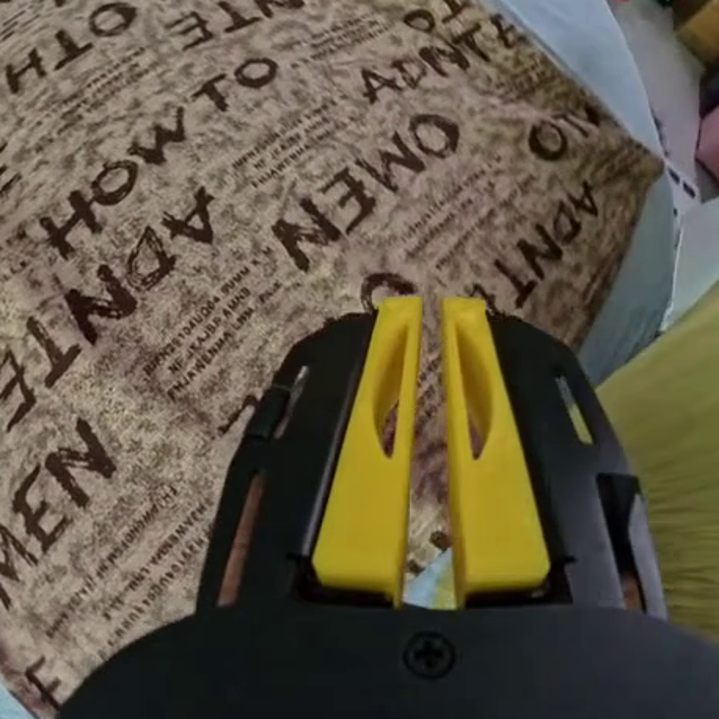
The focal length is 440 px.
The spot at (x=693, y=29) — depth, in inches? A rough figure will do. The depth is 90 in.
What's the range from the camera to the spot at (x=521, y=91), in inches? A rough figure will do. The spot at (x=521, y=91) sits about 17 in away.
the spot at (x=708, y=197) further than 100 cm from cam yes
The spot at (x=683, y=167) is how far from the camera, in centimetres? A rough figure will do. About 212 cm from the camera.
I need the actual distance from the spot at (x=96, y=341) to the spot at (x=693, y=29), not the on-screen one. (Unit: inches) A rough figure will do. That's roughly 174 in.
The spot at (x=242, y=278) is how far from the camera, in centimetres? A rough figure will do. It's about 33 cm away.
